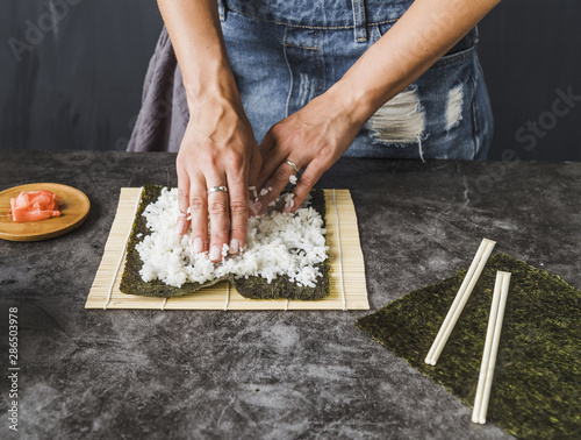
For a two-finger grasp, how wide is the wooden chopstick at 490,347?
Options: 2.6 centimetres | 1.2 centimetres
1.2 centimetres

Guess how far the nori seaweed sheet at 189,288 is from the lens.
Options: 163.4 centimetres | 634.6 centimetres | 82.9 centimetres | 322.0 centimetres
82.9 centimetres

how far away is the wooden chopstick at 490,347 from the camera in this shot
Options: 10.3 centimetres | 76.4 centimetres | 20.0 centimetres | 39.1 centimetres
76.4 centimetres

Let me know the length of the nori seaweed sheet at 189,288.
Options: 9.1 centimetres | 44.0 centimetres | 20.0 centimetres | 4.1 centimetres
20.0 centimetres

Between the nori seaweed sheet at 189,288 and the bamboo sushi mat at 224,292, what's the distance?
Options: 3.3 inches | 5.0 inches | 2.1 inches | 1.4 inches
1.4 inches

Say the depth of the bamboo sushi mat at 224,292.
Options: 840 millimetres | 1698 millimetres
840 millimetres

